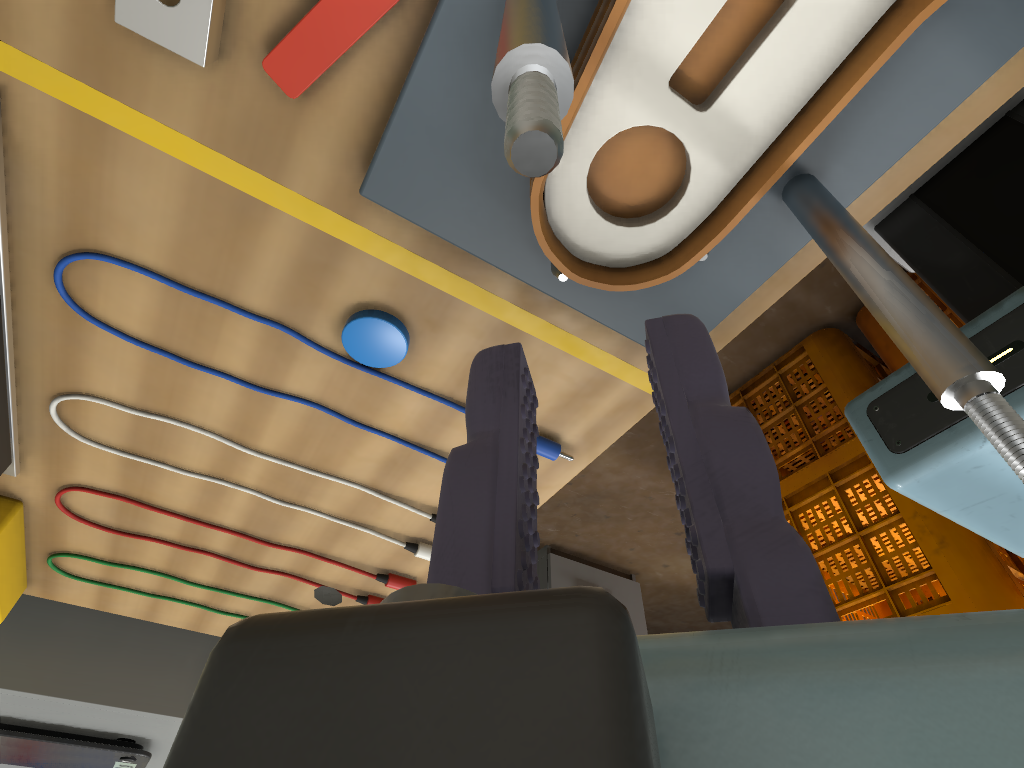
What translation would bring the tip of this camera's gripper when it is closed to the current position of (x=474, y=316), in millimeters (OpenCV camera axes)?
(-24, -32, 169)

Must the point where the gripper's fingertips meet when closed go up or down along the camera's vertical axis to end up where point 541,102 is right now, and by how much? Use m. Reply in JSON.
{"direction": "up", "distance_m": 0.035}

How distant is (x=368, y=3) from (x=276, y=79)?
1.81 inches

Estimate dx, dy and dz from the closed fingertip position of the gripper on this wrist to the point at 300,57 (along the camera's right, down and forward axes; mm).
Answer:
(-82, -117, 80)

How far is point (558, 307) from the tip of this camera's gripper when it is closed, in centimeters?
16.9

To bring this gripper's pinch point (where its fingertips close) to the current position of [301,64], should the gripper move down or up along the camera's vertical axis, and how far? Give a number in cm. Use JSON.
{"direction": "up", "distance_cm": 11.5}

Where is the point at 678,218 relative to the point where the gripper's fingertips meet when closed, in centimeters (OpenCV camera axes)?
(6.1, -6.2, 9.3)

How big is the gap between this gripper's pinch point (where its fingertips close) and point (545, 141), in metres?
0.057

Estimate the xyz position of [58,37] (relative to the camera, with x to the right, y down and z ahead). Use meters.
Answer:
(-0.171, -0.130, 0.203)

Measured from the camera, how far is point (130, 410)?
1.117 feet

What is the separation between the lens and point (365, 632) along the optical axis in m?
0.037

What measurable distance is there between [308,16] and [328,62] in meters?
0.015

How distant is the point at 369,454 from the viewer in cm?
37.0

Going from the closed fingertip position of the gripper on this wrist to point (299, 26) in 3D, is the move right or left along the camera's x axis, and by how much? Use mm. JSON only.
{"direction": "left", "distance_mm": 80}

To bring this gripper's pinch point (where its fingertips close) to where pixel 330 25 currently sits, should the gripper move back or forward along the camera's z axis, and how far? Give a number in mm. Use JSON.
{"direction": "forward", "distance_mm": 73}

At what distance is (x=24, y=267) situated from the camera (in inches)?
10.73

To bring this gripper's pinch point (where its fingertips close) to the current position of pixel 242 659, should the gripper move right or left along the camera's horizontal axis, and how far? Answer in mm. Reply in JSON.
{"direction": "left", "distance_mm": 23}

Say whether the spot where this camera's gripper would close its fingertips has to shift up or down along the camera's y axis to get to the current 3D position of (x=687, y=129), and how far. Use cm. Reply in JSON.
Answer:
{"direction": "up", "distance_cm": 8.6}

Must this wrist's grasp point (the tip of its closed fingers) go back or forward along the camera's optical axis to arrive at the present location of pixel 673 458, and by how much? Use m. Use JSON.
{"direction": "back", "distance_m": 0.029}

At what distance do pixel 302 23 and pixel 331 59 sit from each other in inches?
0.54
